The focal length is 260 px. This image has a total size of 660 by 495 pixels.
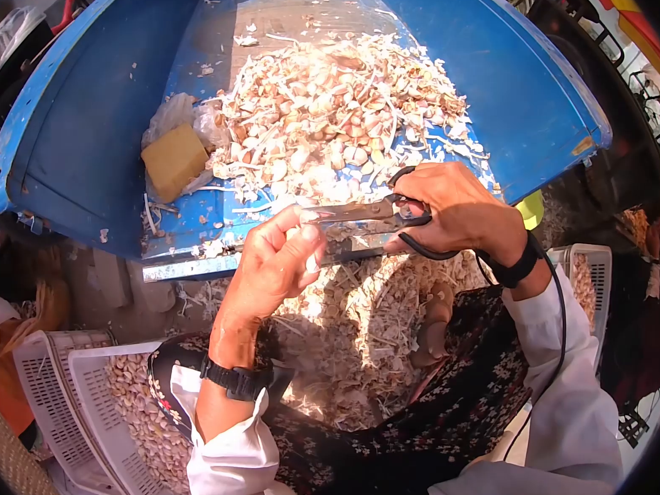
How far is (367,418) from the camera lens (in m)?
0.651

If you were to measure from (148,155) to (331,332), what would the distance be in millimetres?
495

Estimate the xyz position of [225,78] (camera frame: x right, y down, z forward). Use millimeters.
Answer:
(-196, -322, 388)

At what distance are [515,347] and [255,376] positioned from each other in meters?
0.329

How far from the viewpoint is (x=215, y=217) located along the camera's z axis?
0.324 meters

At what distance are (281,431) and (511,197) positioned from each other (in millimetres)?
503

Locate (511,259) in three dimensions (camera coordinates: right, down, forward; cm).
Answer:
(17.4, 1.4, 20.4)

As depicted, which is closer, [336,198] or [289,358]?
[336,198]

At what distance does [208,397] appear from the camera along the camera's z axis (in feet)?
0.690

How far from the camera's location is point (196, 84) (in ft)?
1.230

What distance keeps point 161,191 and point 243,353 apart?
0.784 ft

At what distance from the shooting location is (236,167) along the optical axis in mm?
330

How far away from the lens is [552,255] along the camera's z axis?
530mm

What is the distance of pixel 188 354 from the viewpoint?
0.265 m

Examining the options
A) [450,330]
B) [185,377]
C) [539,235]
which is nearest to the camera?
[185,377]

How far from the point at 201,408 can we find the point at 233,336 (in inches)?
3.77

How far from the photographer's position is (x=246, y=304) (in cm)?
22.4

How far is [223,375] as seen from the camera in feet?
0.706

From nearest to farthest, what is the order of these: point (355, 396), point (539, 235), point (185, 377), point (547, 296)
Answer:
1. point (547, 296)
2. point (185, 377)
3. point (355, 396)
4. point (539, 235)

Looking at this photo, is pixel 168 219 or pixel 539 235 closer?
pixel 168 219

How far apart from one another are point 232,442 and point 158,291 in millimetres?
544

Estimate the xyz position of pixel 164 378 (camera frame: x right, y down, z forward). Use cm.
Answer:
(-18.6, 15.4, 22.5)

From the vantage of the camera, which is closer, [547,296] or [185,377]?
[547,296]
